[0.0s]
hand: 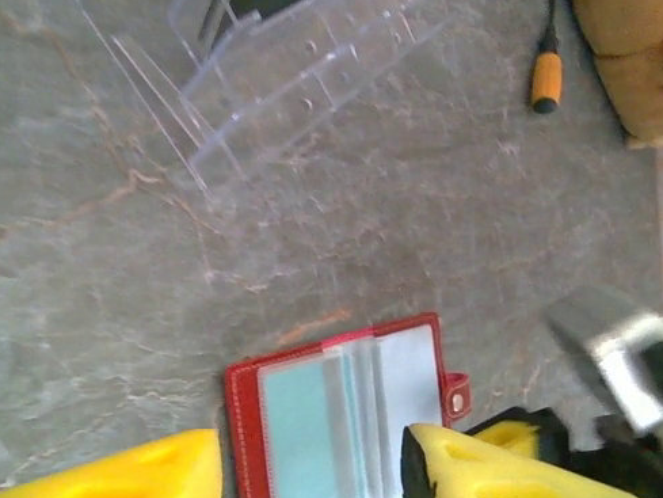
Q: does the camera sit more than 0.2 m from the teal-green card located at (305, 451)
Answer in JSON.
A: {"value": true}
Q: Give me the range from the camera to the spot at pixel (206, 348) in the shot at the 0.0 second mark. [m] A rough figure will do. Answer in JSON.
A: {"value_m": 0.23}
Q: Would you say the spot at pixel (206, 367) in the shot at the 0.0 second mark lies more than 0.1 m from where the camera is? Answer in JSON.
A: {"value": true}
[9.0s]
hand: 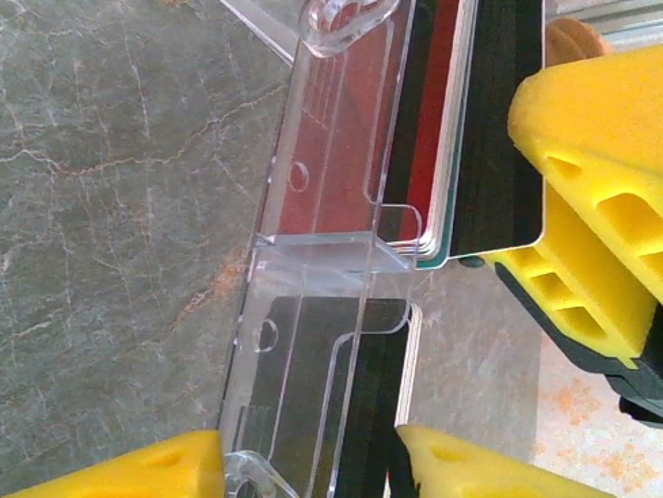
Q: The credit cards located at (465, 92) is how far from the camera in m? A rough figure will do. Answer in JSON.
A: {"value_m": 0.11}
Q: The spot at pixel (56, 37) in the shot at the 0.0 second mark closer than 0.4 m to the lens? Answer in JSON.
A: {"value": true}
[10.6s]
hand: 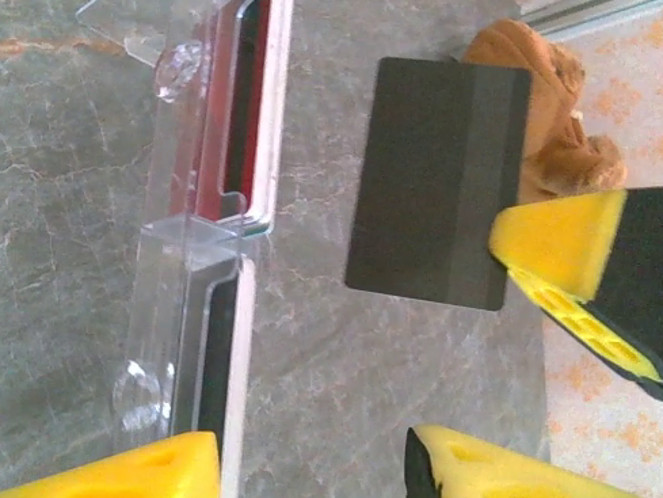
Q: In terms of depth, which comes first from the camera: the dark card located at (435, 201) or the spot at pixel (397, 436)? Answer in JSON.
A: {"value": "dark card located at (435, 201)"}
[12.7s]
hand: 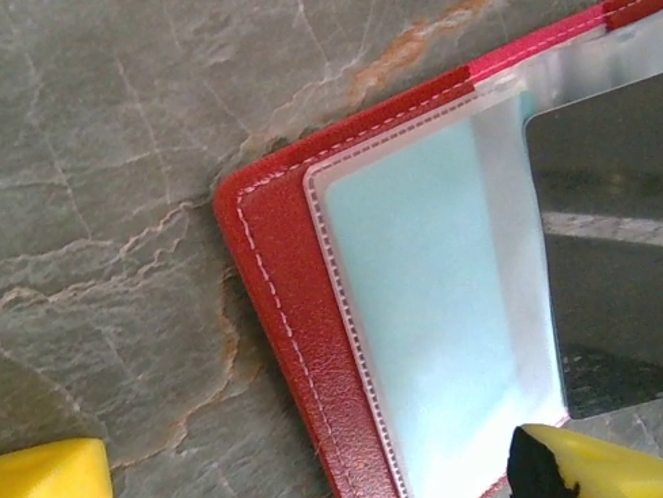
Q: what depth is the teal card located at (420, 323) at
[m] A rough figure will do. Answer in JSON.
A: {"value_m": 0.11}
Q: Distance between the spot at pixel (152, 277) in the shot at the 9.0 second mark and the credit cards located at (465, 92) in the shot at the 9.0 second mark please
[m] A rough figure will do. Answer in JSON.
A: {"value_m": 0.11}
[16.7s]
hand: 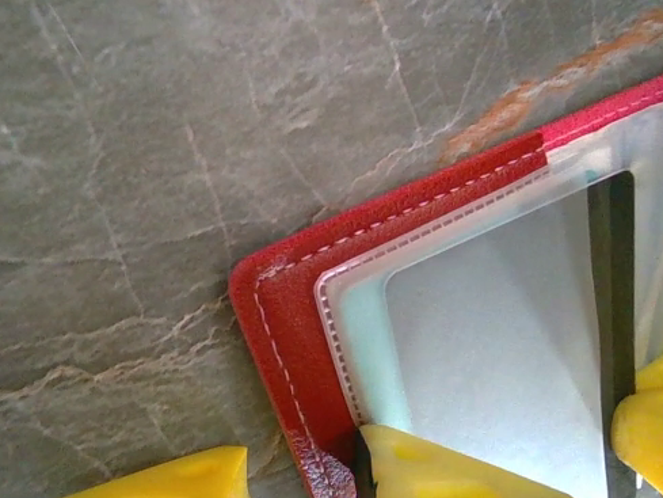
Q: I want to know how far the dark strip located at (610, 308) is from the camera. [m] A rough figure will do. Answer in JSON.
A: {"value_m": 0.11}
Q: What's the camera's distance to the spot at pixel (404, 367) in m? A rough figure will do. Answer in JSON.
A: {"value_m": 0.09}
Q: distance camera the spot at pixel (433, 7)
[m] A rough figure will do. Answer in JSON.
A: {"value_m": 0.08}
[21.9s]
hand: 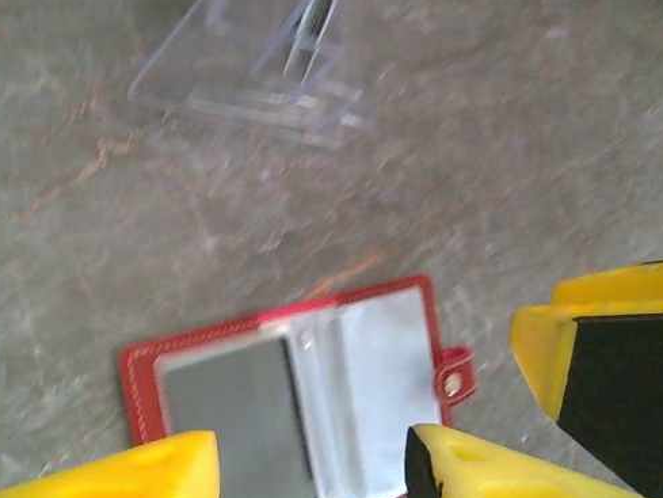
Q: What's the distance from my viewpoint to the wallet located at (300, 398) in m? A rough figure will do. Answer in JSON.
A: {"value_m": 0.23}
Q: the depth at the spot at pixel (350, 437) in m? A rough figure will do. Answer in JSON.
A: {"value_m": 0.24}
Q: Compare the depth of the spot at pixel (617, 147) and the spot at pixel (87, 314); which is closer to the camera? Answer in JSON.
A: {"value": "spot at pixel (87, 314)"}
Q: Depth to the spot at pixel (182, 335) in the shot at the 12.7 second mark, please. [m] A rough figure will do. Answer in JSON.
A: {"value_m": 0.09}
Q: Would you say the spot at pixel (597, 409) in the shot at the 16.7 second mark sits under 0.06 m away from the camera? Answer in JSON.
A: {"value": false}
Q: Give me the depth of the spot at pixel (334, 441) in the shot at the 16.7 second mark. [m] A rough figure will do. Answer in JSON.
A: {"value_m": 0.09}
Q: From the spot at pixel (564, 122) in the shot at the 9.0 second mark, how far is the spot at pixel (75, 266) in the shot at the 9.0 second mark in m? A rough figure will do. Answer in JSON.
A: {"value_m": 0.13}
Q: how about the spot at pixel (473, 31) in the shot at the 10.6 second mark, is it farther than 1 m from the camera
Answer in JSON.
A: {"value": false}
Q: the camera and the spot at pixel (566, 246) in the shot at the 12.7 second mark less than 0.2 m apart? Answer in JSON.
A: {"value": true}
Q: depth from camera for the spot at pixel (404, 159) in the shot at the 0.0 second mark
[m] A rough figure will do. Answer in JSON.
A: {"value_m": 0.34}
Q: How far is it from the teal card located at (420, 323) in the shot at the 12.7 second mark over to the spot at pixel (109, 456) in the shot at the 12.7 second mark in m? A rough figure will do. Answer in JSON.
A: {"value_m": 0.06}
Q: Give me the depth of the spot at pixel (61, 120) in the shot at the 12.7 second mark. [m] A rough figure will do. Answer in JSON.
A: {"value_m": 0.08}
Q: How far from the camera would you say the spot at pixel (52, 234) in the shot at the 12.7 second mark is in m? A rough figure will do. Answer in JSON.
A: {"value_m": 0.08}
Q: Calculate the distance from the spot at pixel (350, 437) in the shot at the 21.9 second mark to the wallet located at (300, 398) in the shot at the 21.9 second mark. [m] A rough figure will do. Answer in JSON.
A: {"value_m": 0.03}
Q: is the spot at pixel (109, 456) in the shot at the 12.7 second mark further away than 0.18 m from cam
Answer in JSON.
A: {"value": false}
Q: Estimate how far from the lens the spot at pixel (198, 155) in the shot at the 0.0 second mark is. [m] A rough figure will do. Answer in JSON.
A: {"value_m": 0.24}
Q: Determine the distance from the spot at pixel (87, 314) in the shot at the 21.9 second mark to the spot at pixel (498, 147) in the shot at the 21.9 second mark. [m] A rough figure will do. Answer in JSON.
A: {"value_m": 0.25}
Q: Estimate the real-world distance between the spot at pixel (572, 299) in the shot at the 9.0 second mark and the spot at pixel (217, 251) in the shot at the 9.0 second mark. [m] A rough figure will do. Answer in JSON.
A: {"value_m": 0.12}
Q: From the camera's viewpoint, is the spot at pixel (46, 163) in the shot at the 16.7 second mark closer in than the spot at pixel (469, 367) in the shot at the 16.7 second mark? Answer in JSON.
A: {"value": true}
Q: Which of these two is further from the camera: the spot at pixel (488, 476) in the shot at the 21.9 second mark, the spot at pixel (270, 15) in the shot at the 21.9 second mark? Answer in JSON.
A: {"value": "spot at pixel (270, 15) in the shot at the 21.9 second mark"}
